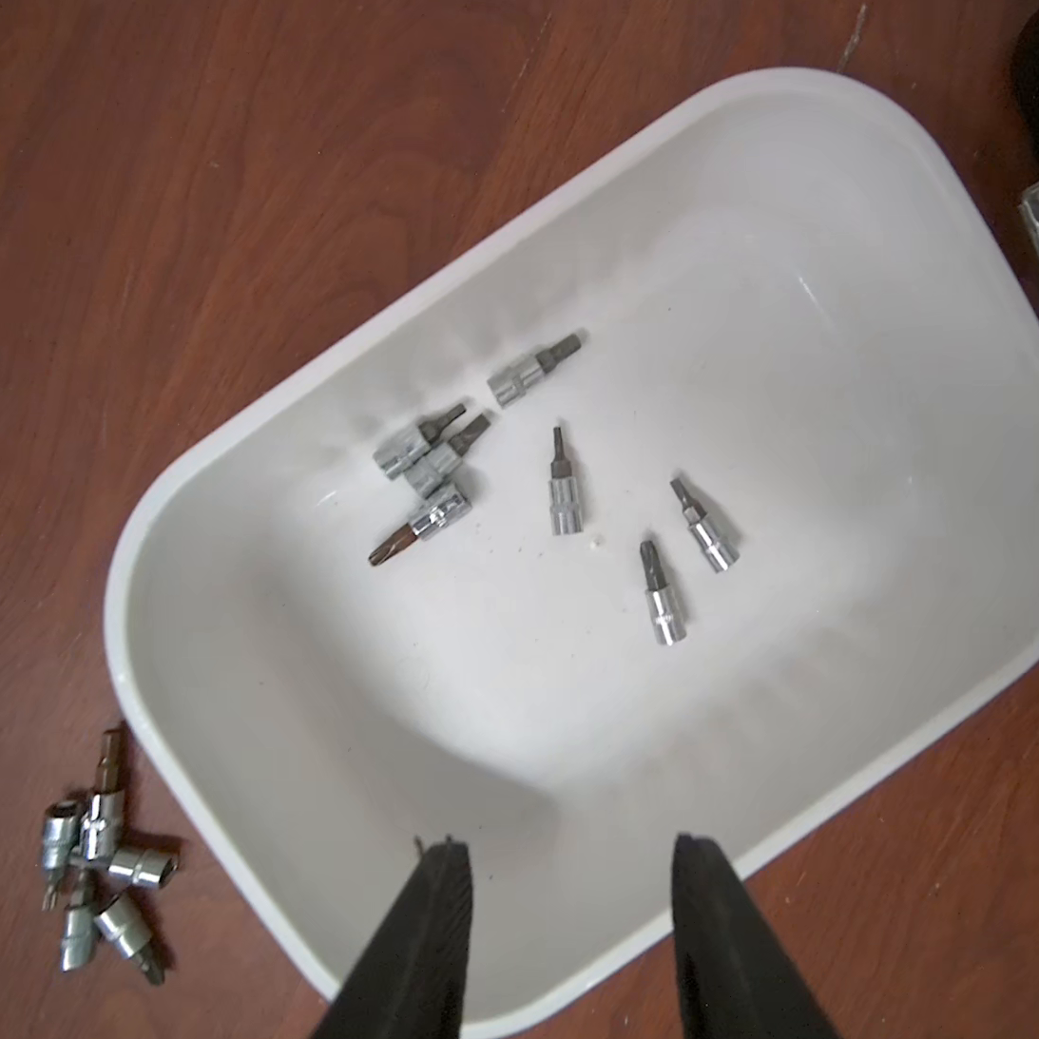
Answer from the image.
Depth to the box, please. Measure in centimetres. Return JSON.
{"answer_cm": 16.1}

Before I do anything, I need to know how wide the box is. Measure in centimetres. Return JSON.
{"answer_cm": 16.8}

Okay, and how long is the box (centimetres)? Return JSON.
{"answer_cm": 24.6}

